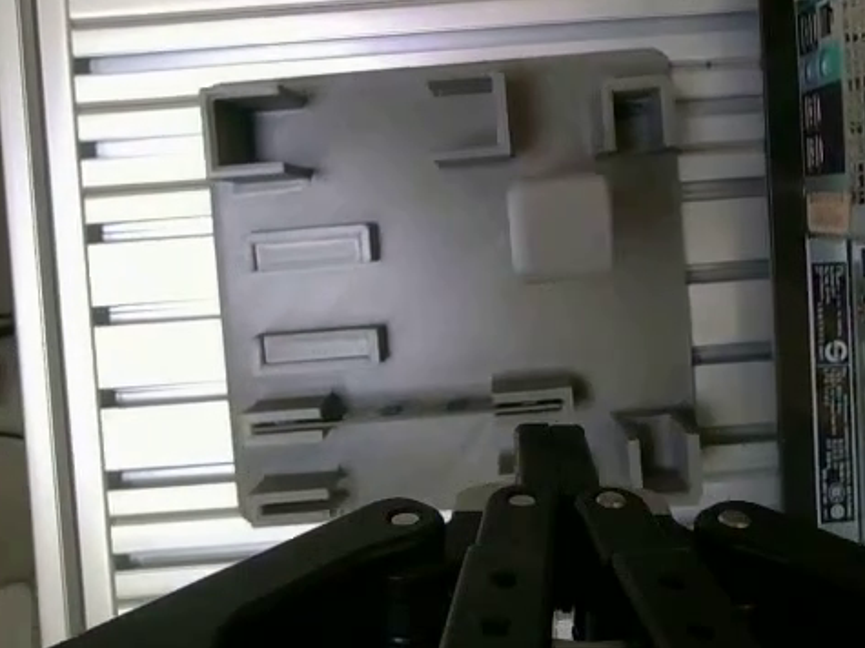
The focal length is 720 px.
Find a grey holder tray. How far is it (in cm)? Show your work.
Location: (450, 241)
Opposite edges: (223, 310), (683, 275)
Apparent span = √((683 - 223)² + (310 - 275)²) = 461 px
Real span ≈ 21.5 cm
Distance from the camera = focal length × real span / apparent span = 720 × 21.5 / 461 = 33.6 cm
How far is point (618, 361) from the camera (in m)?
0.34
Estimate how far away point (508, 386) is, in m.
0.32
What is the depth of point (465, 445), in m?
0.33
